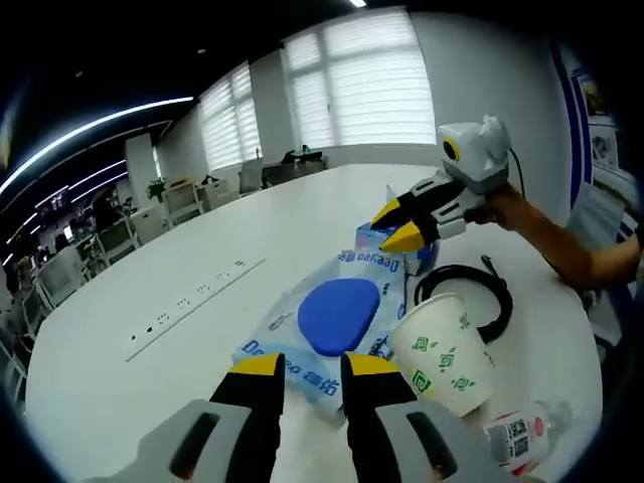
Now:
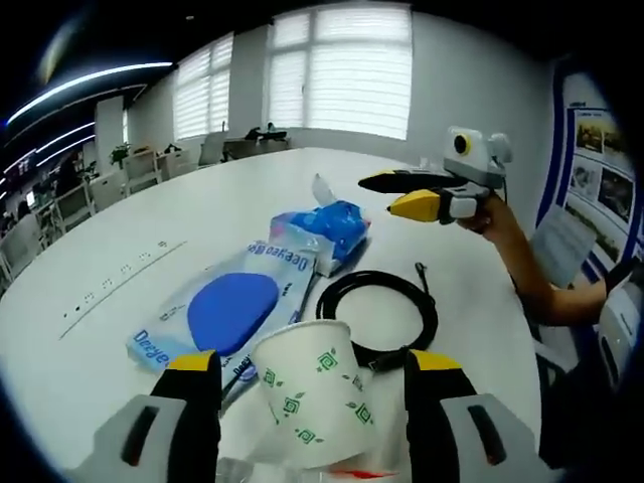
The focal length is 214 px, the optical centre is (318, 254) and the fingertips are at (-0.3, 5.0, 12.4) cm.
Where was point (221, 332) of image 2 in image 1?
[337, 333]
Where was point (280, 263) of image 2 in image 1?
[373, 266]
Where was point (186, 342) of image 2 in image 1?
[303, 346]
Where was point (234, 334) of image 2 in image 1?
[352, 332]
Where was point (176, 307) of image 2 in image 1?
[283, 316]
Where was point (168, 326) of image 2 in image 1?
[278, 334]
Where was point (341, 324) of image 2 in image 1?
[462, 298]
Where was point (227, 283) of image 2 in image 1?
[329, 289]
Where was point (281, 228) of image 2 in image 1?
[366, 237]
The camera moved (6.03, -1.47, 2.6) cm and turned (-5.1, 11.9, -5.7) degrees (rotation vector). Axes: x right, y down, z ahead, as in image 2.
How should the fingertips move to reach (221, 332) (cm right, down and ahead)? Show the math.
Same point in image 1: (337, 333)
Lens distortion: too large to triangulate
Depth ≈ 16.9 cm
Right of the camera ≈ -8.7 cm
Down from the camera ≈ 7.0 cm
From the fingertips = (right, down, depth) − fingertips = (-8.7, 7.0, 16.9) − (-0.3, 5.0, 12.4) = (-8.4, 2.0, 4.5) cm
Between the fingers? no
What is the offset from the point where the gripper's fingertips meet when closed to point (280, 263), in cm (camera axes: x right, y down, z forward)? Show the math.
Same point in image 1: (373, 266)
Lens distortion: small
With the camera's turn undone = (373, 266) rotated by (5.1, -11.9, 5.7) degrees = (327, 250)
Shift in x = 327 − 280 = 47 px
Pixels from centre = 327 − 318 = 9 px
Depth = (focal length × move right − pixels from centre × move ahead) / shift = (214 × 6.03 − 9 × 2.6) / 47 = (1290.42 − 23.4) / 47 = 1267.02 / 47 = 27.0 cm
Right of the camera = (x − centre x) × depth / focal length = (280 − 318) × 27.0 / 214 = -4.8 cm
Down from the camera = (y − centre y) × depth / focal length = (263 − 254) × 27.0 / 214 = 1.1 cm
From the fingertips = (right, down, depth) − fingertips = (-4.8, 1.1, 27.0) − (-0.3, 5.0, 12.4) = (-4.5, -3.9, 14.6) cm
Between the fingers? no
